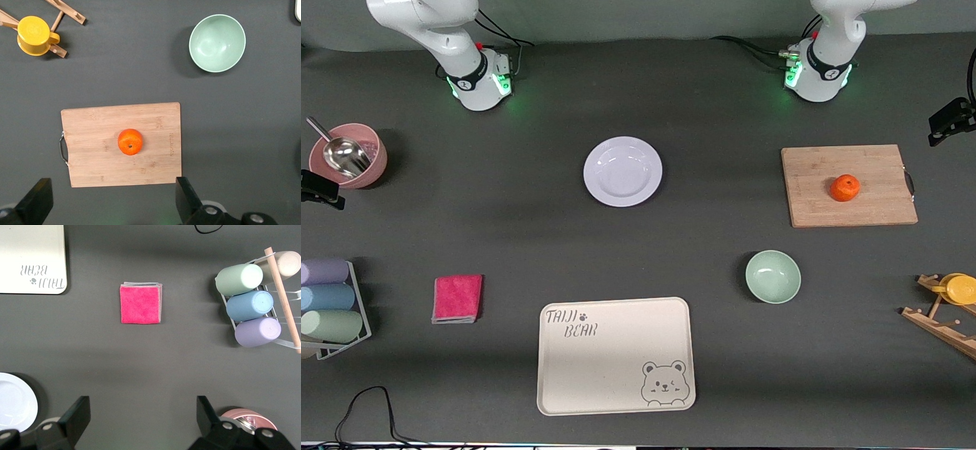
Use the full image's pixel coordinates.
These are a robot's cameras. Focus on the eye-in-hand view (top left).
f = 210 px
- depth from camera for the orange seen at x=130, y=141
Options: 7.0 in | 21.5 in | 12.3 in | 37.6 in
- 21.5 in
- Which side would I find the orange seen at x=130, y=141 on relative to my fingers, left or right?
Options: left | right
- right
